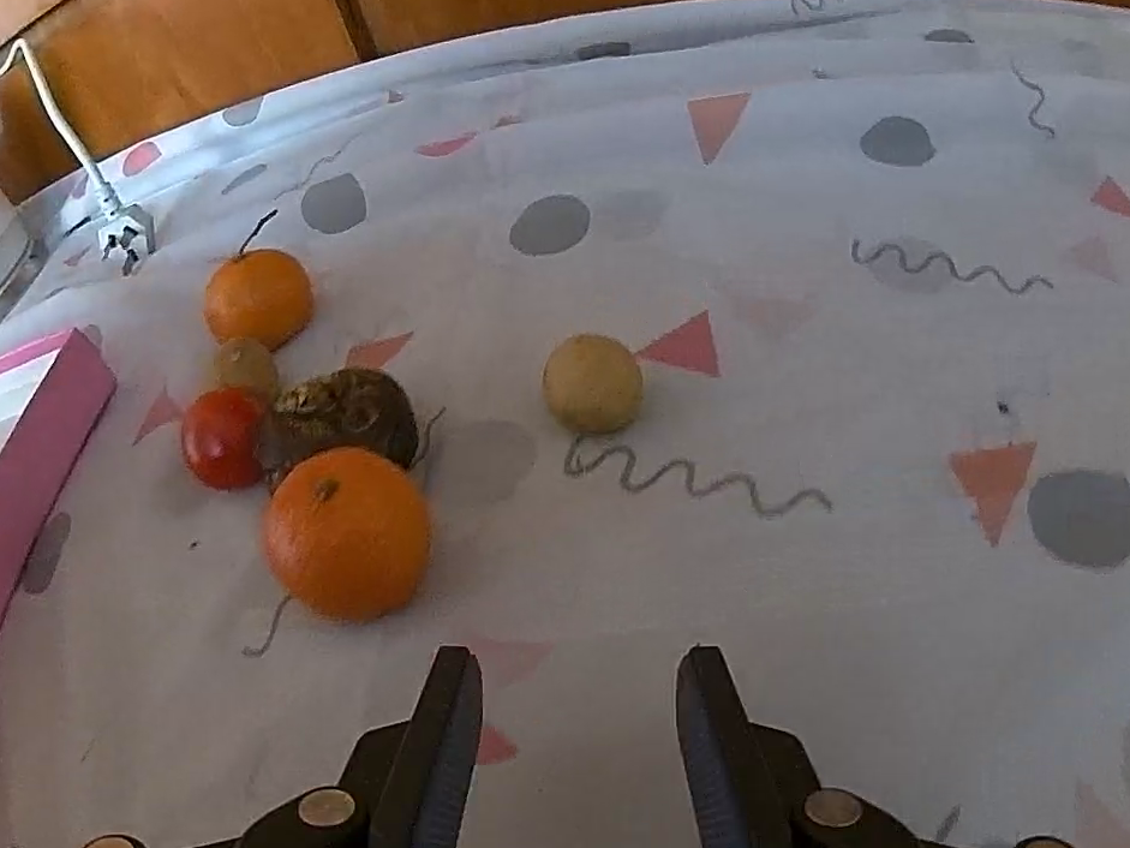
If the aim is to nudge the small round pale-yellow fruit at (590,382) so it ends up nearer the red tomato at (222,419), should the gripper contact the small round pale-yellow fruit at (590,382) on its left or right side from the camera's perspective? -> right
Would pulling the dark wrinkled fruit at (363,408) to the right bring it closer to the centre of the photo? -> yes
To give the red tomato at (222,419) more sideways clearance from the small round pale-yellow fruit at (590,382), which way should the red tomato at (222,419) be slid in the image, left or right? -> left
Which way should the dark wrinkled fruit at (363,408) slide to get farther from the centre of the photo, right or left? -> left
